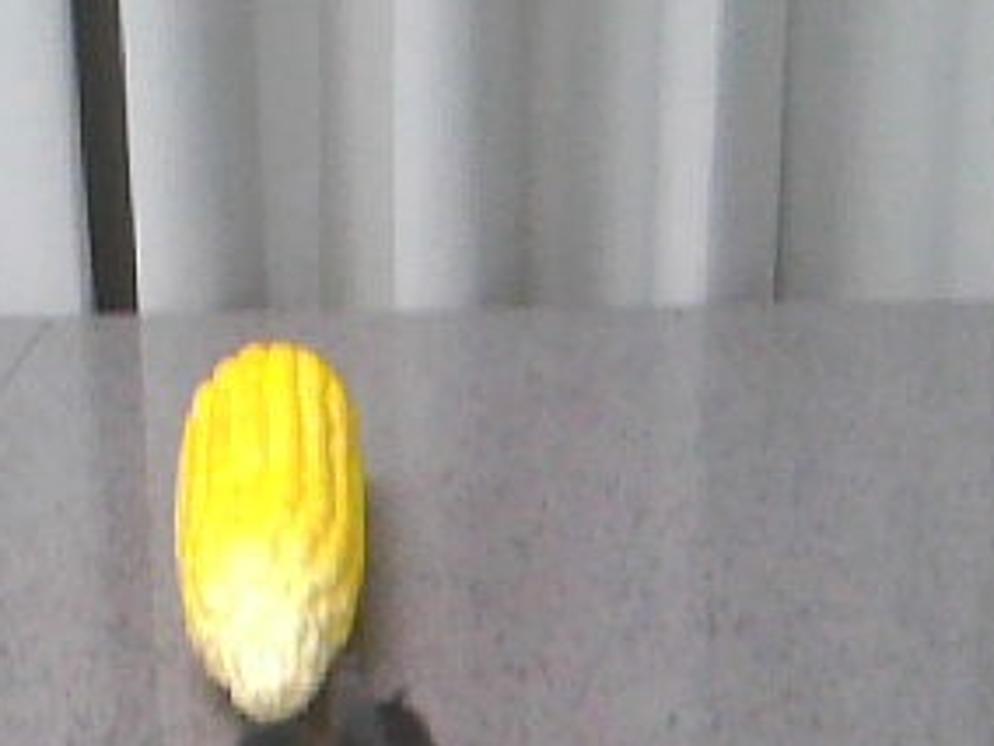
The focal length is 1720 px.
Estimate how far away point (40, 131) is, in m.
0.75
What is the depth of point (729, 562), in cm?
47.3
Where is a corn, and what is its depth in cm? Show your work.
Location: (267, 450)
Opposite edges: (176, 532), (362, 532)
Span in pixels = 362 - 176 = 186 px
Actual span ≈ 4.5 cm
Distance from the camera = focal length × actual span / span in pixels = 1720 × 4.5 / 186 = 41.6 cm
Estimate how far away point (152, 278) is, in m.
0.76
